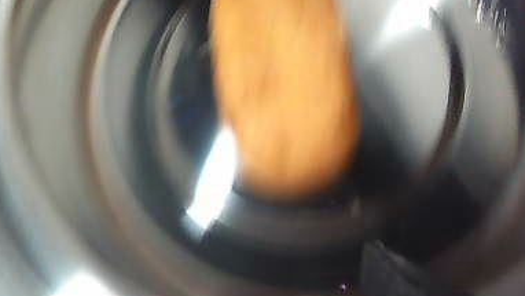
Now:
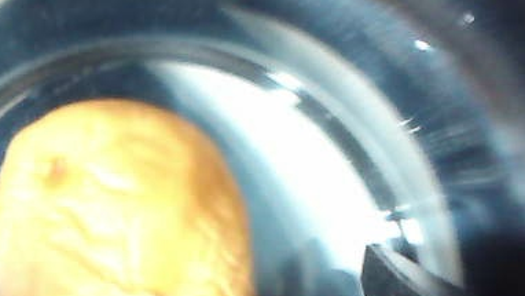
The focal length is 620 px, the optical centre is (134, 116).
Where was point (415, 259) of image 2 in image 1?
[445, 21]
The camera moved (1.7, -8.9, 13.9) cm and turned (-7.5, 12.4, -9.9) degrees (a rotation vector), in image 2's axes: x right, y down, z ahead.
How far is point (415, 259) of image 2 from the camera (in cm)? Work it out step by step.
Match in image 1: (445, 21)
Lens distortion: small
Without the rotation = (445, 21) rotated by (7.5, -12.4, 9.9) degrees = (314, -12)
Parallax in y = -12 - 259 = -271 px
Pixels from centre = -12 - 116 = -128 px
Depth = (focal length * move down - pixels from centre * move ahead) / parallax = (620 * (-8.9) - (-128) * 13.9) / (-271) = (-5518 - (-1779.2)) / (-271) = -3738.8 / (-271) = 13.8 cm
